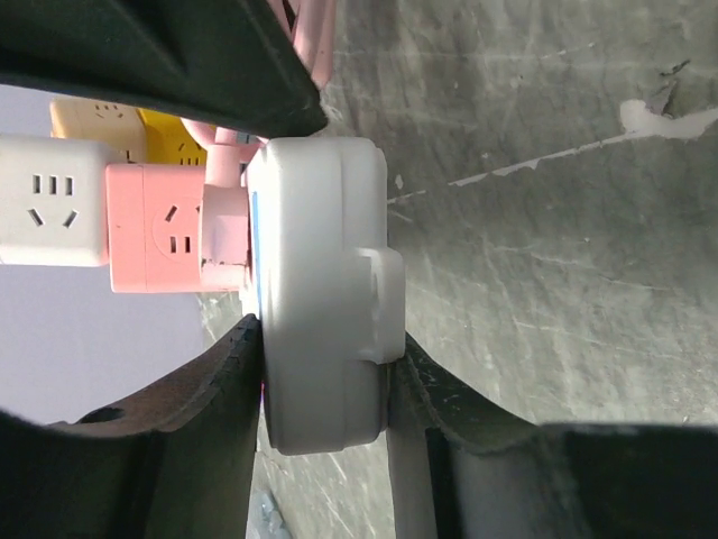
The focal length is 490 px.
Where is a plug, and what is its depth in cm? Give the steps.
Pixel: (30, 176)
Endpoints: (35, 264), (41, 137)
Size in the image = √((41 − 35)² + (264 − 137)²) = 127 px
Physical size ≈ 5.1 cm
Distance = focal length × physical size / size in the image = 490 × 5.1 / 127 = 19.7 cm
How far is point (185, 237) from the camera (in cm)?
20.2
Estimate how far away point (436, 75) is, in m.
0.230
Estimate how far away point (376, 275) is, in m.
0.116
